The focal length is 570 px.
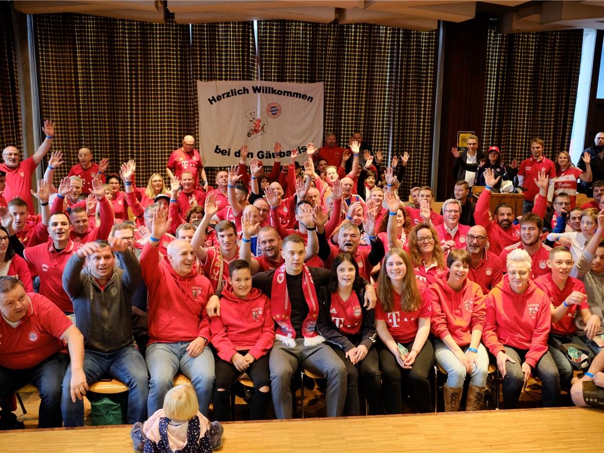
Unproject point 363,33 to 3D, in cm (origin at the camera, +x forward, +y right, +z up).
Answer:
(928, 100, 313)

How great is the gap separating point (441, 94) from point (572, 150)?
2895 mm

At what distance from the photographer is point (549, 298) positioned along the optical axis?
12.7 feet

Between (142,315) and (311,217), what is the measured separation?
4.40ft

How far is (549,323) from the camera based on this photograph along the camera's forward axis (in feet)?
12.3

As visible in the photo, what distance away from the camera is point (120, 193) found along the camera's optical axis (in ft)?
20.7

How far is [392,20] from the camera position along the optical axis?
8.14 meters

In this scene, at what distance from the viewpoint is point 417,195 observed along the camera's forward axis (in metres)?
6.12

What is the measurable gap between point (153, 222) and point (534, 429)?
8.16 feet

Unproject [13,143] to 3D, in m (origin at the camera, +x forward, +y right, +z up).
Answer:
(7.27, -3.69, 1.06)

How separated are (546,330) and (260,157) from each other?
20.3ft

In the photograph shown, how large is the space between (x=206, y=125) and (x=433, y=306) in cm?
599

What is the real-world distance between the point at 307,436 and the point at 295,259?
1132mm

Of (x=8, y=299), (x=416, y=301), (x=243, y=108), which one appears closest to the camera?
(x=8, y=299)

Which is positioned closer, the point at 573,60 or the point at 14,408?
the point at 14,408

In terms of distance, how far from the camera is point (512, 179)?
26.9ft

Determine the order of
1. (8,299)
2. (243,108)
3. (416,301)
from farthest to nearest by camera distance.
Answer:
(243,108) > (416,301) > (8,299)

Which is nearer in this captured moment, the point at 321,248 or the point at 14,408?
the point at 14,408

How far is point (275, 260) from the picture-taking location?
13.8ft

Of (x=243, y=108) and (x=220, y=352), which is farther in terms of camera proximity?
(x=243, y=108)

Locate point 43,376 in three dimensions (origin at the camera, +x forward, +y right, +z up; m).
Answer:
(3.24, -1.47, -0.85)

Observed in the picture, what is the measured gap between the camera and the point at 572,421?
130 inches

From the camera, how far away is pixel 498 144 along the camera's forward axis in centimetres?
1007
